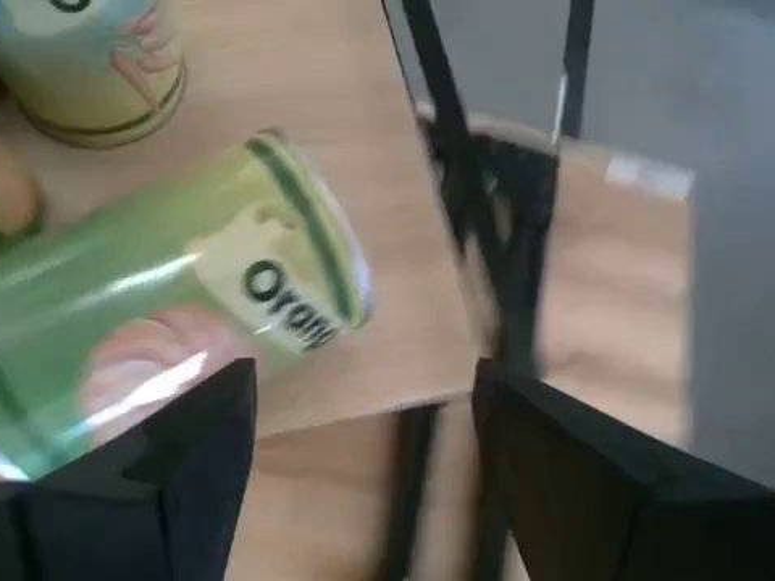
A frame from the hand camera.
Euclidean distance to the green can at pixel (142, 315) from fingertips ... 2.7 in
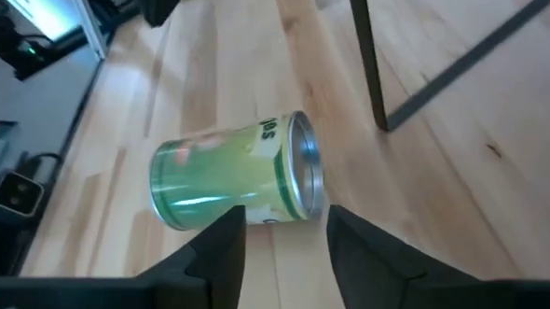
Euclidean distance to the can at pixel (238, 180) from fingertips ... 2.7 in
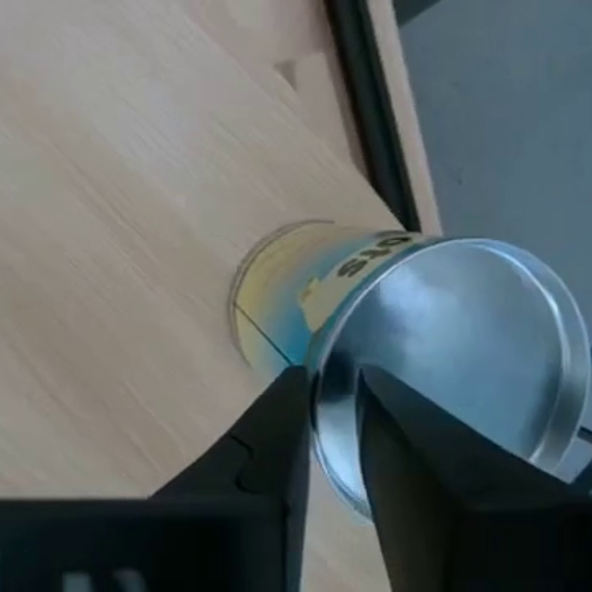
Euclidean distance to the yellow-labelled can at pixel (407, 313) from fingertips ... 0.9 in
